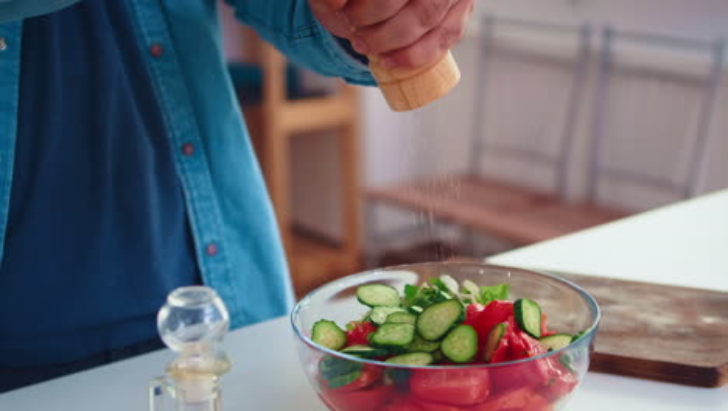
| estimated depth of the sliced tomato near (451,385) (m) | 0.997 |
| est. distance the sliced tomato near (451,385) to the surface at (717,323) (m) | 0.390 |
| depth order the wooden salt grinder vs the surface at (187,299) - farther | wooden salt grinder |
| nearer item, the cucumber slice near (364,351) vs the surface at (717,323) | cucumber slice near (364,351) |
| depth of the surface at (484,316) (m) | 1.095 |
| the surface at (223,238) depth (from camera) (m) | 1.457 |
| point-to-point distance the wooden salt grinder near (416,83)–the cucumber slice near (364,351) (m) | 0.224 |
